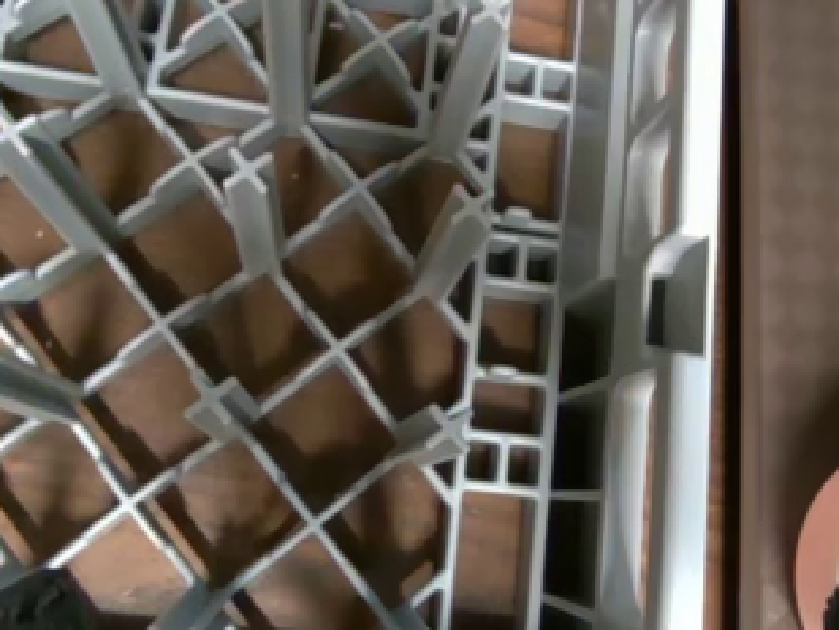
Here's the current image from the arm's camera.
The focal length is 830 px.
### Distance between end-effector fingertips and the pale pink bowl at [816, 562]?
0.214m

